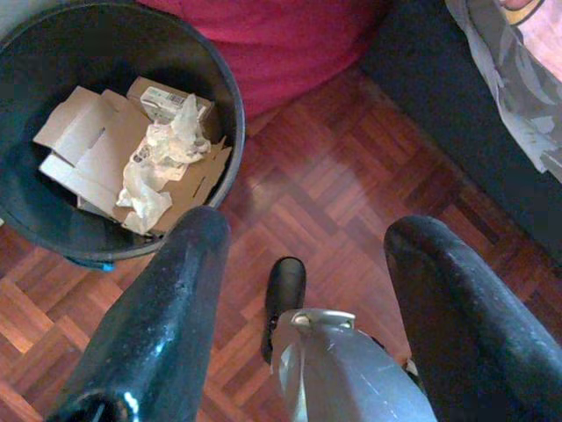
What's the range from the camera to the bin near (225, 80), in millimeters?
424 mm, roughly.
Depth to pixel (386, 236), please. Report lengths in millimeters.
Estimated at 104 mm.
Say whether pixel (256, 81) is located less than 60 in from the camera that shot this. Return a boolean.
true
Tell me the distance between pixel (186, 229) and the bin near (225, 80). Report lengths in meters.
They're about 0.379 m apart.
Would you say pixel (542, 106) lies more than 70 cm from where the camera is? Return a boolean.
false
